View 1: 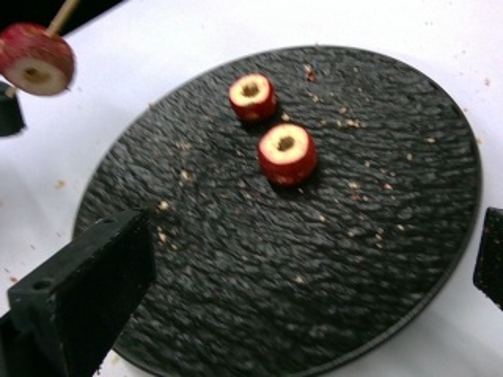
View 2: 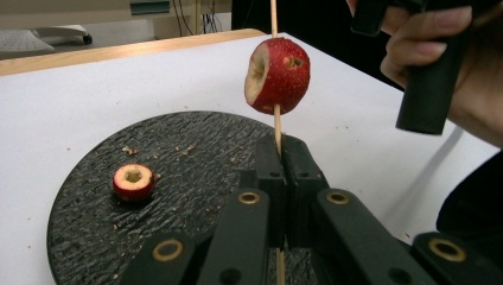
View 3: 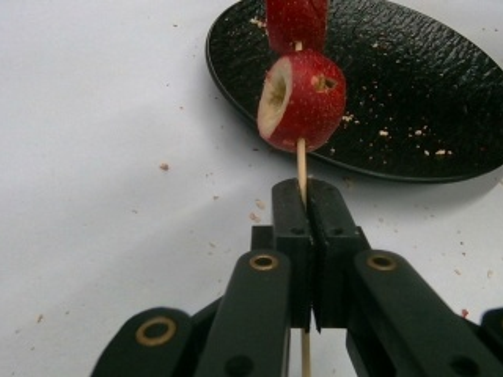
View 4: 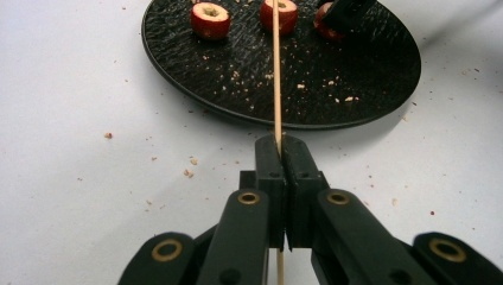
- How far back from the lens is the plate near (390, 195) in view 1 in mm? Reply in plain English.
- 153 mm.
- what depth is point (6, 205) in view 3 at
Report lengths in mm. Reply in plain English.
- It's about 157 mm away.
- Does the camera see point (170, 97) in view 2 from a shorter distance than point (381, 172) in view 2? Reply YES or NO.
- NO
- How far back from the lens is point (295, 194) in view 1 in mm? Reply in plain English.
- Around 176 mm.
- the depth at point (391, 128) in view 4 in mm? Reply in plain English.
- Depth: 176 mm.
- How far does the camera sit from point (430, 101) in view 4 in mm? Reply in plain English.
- 197 mm, roughly.
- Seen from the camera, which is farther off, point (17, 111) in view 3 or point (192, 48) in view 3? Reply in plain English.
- Point (192, 48) in view 3, it's more distant.
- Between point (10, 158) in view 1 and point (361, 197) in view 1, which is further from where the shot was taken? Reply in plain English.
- Point (10, 158) in view 1 sits farther back.
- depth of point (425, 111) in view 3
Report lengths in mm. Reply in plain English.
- Its depth is about 216 mm.
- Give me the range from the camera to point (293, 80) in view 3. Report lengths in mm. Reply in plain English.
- Roughly 85 mm.
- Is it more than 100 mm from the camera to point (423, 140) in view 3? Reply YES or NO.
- YES
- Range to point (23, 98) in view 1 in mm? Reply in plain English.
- It's roughly 383 mm from the lens.
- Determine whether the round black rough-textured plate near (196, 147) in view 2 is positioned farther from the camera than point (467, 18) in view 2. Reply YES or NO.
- YES
